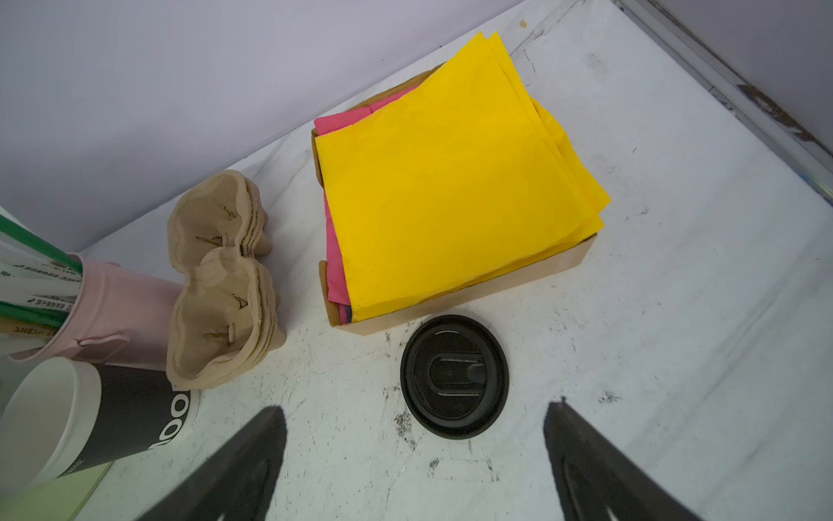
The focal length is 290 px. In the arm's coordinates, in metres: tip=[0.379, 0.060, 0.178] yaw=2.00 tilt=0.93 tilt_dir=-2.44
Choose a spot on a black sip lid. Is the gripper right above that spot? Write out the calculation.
Black sip lid: pixel (454, 377)
Spot straight below the gripper: (473, 402)
Offset right in the image ~ -0.014 m
Offset up in the image ~ 0.017 m
Image right, in the arm's axes = (cos(yaw), sin(yaw)) = (cos(2.00), sin(2.00)) = (-0.416, 0.909)
Image up, in the arm's axes = (-sin(yaw), cos(yaw)) = (-0.909, -0.416)
Move = offset right * image right + offset up * image up = -0.014 * (-0.416, 0.909) + 0.017 * (-0.909, -0.416) = (-0.010, -0.020) m
Goal = tip + move = (0.379, 0.060) + (-0.010, -0.020) = (0.369, 0.040) m
Distance to move = sqrt((-0.010)**2 + (-0.020)**2) = 0.022 m
Lined up (within 0.02 m)? 0.022 >= 0.02, so no
